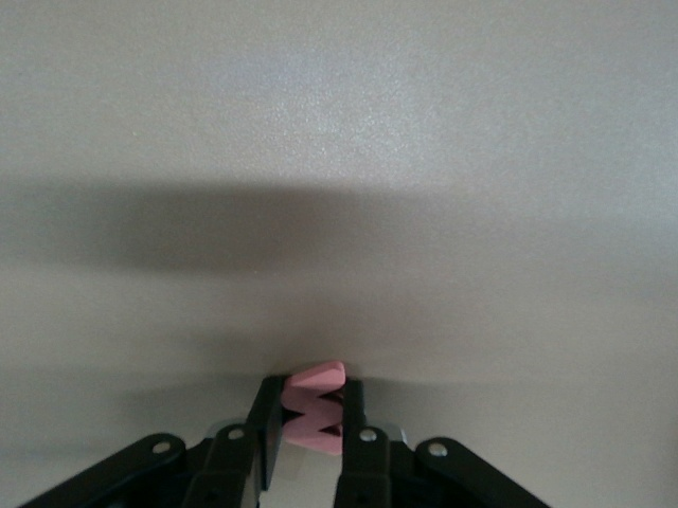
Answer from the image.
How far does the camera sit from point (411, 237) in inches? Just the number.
5.9
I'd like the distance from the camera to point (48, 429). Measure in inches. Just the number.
6.1
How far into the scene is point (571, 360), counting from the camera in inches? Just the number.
6.5
